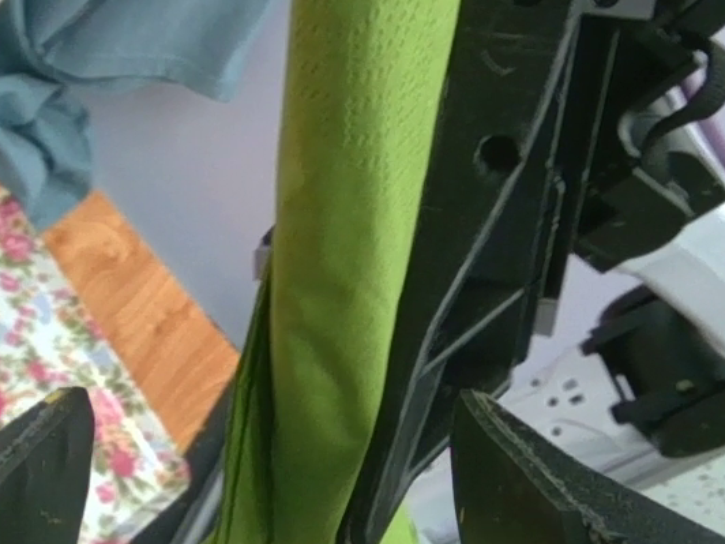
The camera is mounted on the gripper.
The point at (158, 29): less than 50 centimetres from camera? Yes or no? no
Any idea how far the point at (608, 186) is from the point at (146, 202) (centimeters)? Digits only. 62.3
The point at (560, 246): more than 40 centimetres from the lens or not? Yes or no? no
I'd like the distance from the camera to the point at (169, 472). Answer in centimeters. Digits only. 69.1
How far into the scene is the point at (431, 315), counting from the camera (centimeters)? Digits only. 16.6
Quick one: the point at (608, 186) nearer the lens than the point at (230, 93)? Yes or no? yes
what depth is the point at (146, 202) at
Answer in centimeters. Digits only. 85.0
